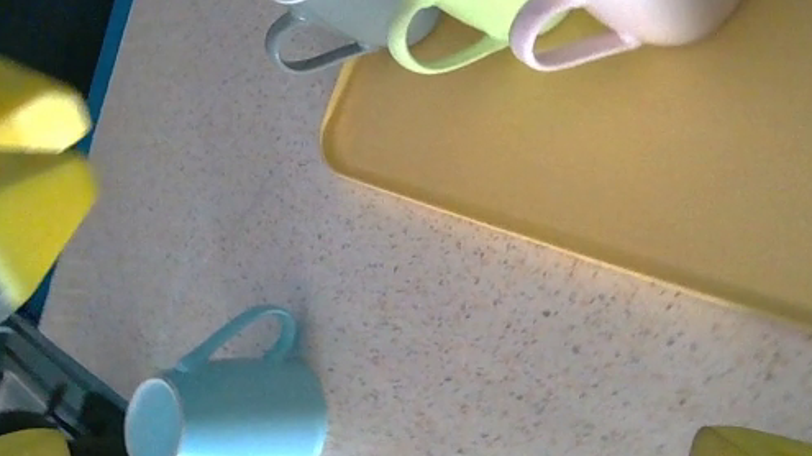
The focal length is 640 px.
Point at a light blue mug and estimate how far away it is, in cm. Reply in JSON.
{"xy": [232, 422], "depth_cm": 36.7}
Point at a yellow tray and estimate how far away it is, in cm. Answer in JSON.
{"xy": [717, 166], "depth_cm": 29.6}
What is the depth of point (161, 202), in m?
0.59
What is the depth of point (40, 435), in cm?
8.6
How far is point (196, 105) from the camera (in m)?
0.59
